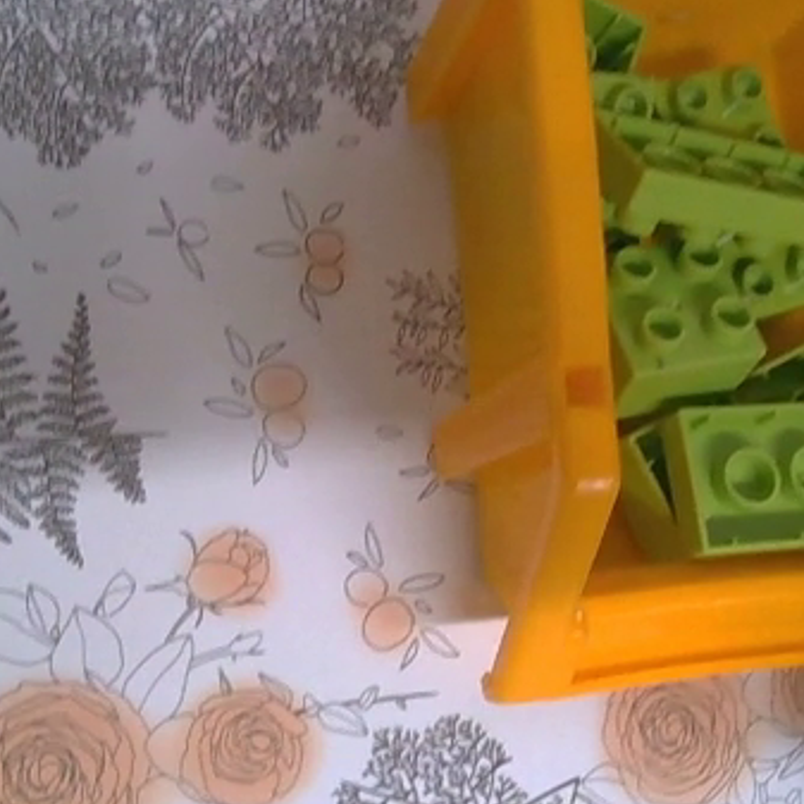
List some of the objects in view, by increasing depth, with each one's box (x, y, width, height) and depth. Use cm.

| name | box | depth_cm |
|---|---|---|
| green toy brick | [608, 243, 158, 177] | 19.2 |
| green toy brick | [592, 72, 76, 47] | 20.6 |
| green toy brick | [616, 425, 71, 136] | 21.4 |
| green toy brick | [666, 67, 119, 81] | 22.8 |

